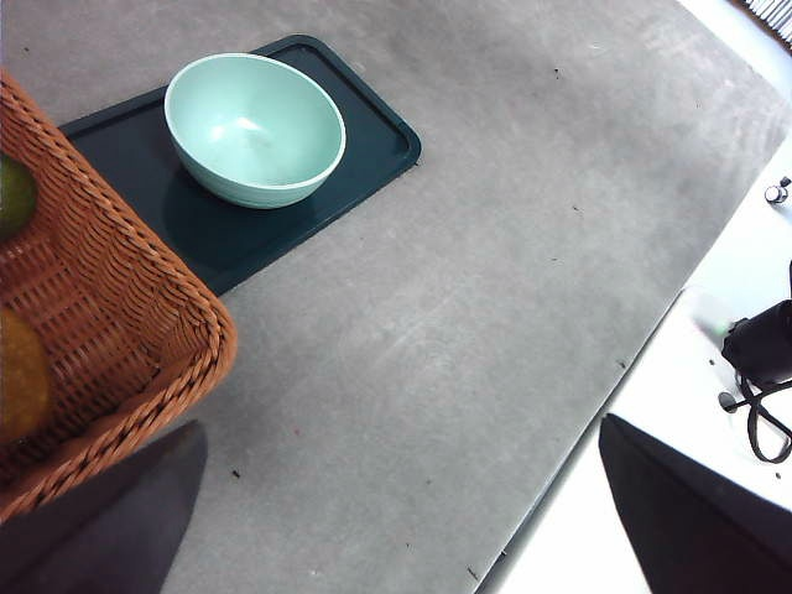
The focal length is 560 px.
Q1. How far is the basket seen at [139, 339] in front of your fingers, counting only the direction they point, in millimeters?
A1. 203

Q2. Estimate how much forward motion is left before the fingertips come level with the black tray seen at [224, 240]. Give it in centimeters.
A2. 28.0

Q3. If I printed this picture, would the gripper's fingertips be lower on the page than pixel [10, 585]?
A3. no

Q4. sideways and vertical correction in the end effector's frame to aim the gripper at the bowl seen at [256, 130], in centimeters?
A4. left by 11.8, then up by 3.9

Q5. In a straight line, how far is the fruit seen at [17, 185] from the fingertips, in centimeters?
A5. 30.4

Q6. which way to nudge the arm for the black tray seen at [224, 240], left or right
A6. left

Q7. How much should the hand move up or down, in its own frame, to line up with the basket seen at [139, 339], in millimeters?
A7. down by 71

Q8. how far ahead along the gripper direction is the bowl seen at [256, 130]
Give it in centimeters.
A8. 35.7

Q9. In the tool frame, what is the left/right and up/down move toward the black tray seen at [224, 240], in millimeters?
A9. left by 128, then down by 30

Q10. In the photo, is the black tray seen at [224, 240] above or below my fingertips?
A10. above

